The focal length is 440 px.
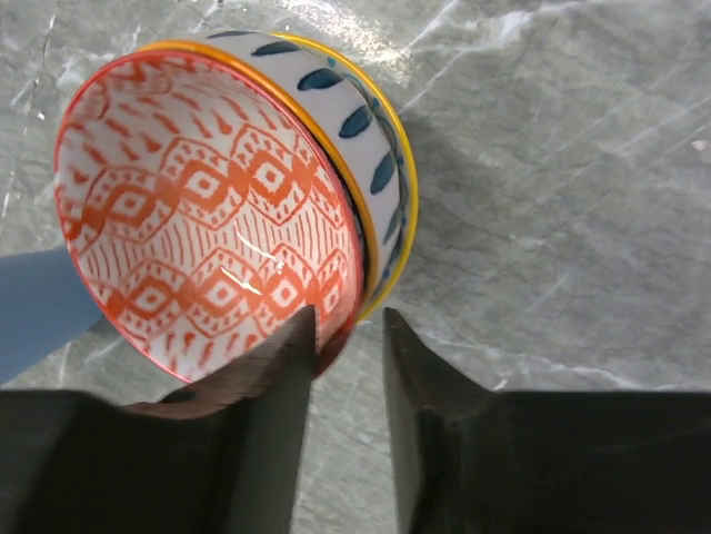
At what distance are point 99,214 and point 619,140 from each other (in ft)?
0.747

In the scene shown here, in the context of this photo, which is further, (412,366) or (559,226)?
(559,226)

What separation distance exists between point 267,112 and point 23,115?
23.0 cm

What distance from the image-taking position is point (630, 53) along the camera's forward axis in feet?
0.636

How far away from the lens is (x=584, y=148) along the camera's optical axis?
208mm

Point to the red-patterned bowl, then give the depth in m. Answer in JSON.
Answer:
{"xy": [210, 210], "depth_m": 0.186}

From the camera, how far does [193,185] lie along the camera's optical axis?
0.181m

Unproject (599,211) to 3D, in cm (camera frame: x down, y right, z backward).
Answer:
(-2.6, 11.6, -21.4)

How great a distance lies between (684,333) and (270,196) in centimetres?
21.5

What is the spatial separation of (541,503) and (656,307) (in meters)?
0.234

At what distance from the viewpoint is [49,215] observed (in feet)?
0.971

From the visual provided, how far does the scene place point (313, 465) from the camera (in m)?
0.300

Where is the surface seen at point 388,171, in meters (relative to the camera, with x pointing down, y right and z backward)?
(-0.029, 0.008, -0.138)

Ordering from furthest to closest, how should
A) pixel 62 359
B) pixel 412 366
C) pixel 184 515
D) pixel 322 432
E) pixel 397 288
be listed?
1. pixel 62 359
2. pixel 322 432
3. pixel 397 288
4. pixel 412 366
5. pixel 184 515

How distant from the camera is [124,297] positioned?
17.3cm

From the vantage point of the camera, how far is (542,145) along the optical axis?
21.2 centimetres

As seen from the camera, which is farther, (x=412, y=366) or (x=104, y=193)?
(x=104, y=193)

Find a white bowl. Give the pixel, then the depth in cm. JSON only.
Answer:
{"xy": [356, 121], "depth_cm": 12.8}

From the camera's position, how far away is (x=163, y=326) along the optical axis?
176mm
